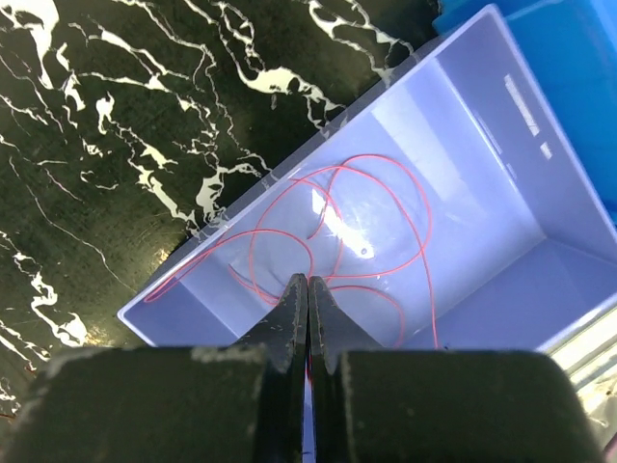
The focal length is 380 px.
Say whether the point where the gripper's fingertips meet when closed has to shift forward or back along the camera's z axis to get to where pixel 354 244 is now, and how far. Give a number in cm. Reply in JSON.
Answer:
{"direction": "forward", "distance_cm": 10.9}

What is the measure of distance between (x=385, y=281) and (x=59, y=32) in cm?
25.1

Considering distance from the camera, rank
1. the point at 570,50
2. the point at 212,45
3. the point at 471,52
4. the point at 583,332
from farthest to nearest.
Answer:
the point at 583,332 → the point at 212,45 → the point at 471,52 → the point at 570,50

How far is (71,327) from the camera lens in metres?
0.261

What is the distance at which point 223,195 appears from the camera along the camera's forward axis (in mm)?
245

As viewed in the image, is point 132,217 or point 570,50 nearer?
point 570,50

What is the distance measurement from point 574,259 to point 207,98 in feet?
0.822

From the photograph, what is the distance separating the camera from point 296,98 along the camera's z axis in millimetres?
233

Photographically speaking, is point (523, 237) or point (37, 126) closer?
point (37, 126)

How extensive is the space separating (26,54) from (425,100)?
237 mm

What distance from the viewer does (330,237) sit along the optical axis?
0.836ft

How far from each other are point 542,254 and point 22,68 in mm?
349

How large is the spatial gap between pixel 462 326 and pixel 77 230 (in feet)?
0.869

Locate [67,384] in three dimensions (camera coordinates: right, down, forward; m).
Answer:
(-0.021, 0.013, 0.032)

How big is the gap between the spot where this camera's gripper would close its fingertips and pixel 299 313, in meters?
0.047

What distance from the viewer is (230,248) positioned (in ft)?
0.822

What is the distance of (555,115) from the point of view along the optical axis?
18.8 centimetres

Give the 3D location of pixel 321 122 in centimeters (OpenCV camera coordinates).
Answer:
(0.6, -7.1, 23.8)

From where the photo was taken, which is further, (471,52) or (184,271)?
(184,271)

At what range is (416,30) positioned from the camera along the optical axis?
22.8 cm

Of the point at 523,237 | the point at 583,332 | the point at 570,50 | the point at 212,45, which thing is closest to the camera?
the point at 570,50

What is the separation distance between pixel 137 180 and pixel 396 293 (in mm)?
191

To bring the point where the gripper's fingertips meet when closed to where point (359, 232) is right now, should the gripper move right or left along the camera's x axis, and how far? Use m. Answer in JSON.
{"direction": "right", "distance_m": 0.033}

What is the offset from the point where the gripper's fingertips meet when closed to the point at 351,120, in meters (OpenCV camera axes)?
(0.020, -0.073, 0.025)

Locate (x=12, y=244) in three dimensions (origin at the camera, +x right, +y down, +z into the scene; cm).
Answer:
(-19.5, 0.6, 24.3)

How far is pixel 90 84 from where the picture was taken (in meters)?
0.221

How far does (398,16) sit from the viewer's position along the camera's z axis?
0.225 metres
